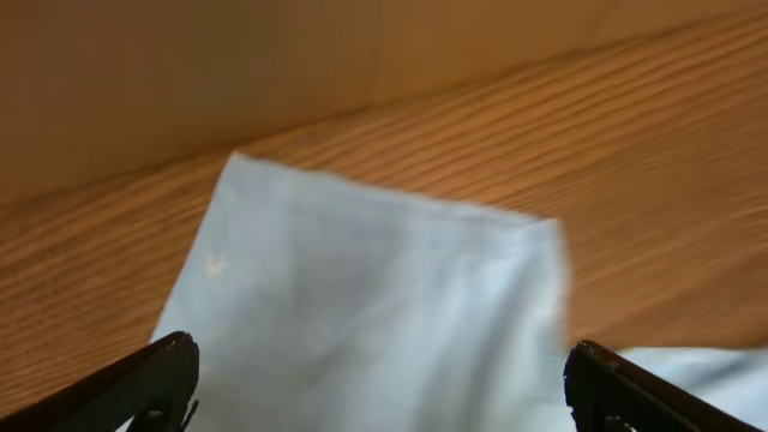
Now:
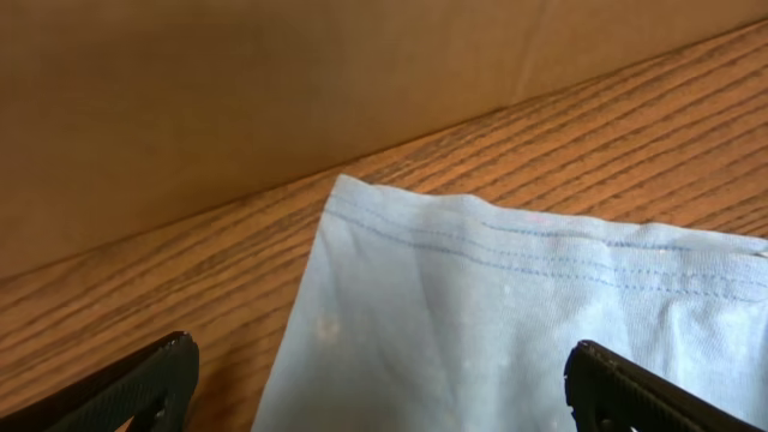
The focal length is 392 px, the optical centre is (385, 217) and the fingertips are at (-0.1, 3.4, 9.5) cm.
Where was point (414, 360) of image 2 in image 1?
[278, 290]
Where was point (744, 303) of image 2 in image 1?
[502, 258]
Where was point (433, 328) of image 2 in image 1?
[295, 268]
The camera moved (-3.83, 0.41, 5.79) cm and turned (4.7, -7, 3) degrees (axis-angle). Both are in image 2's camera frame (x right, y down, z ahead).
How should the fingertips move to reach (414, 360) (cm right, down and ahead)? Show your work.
In image 1: (278, 290)
Lens distortion: small
Without the rotation = (278, 290) rotated by (-4.7, 7, -3) degrees = (331, 326)
Parallax in x = 331 - 414 = -83 px
Pixels from centre = 331 - 385 = -54 px
Depth = (focal length * move right - pixels from centre * move ahead) / parallax = (392 * (-3.83) - (-54) * 5.79) / (-83) = (-1501.36 - (-312.66)) / (-83) = -1188.7 / (-83) = 14.3 cm
Right of the camera = (x - centre x) * depth / focal length = (414 - 385) * 14.3 / 392 = 1.1 cm
Down from the camera = (y - centre y) * depth / focal length = (360 - 217) * 14.3 / 392 = 5.2 cm
Offset = (right, down, depth) - fingertips = (1.1, 5.2, 14.3) - (-0.1, 3.4, 9.5) = (1.2, 1.8, 4.8) cm
Between the fingers? no
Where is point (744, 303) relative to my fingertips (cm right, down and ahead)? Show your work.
In image 1: (502, 258)
Lens distortion: small
Without the rotation = (502, 258) rotated by (-4.7, 7, -3) degrees = (561, 286)
Parallax in x = 561 - 744 = -183 px
Pixels from centre = 561 - 385 = 176 px
Depth = (focal length * move right - pixels from centre * move ahead) / parallax = (392 * (-3.83) - 176 * 5.79) / (-183) = (-1501.36 - 1019.04) / (-183) = -2520.4 / (-183) = 13.8 cm
Right of the camera ≈ 12.8 cm
Down from the camera ≈ 3.1 cm
Offset = (right, down, depth) - fingertips = (12.8, 3.1, 13.8) - (-0.1, 3.4, 9.5) = (12.9, -0.3, 4.3) cm
Between the fingers? no
